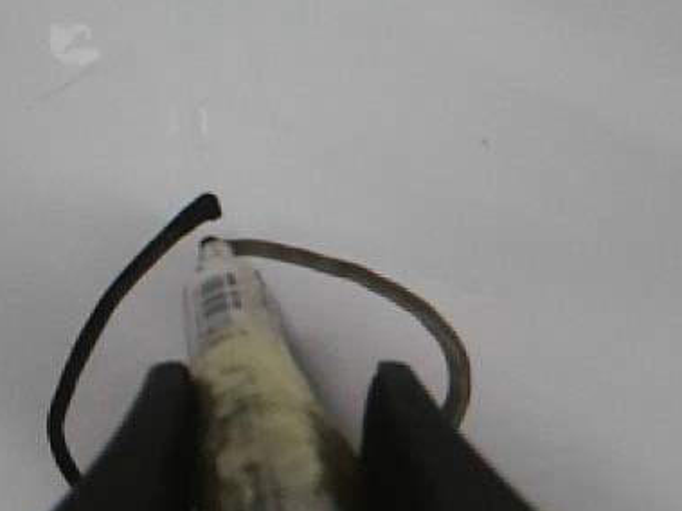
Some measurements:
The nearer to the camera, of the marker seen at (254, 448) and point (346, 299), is the marker seen at (254, 448).
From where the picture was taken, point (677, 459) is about 0.149 m away.
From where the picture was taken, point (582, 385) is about 0.151 m away.
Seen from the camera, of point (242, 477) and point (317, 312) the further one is point (317, 312).
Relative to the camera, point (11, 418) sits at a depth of 0.182 m.
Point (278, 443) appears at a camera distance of 0.100 m.
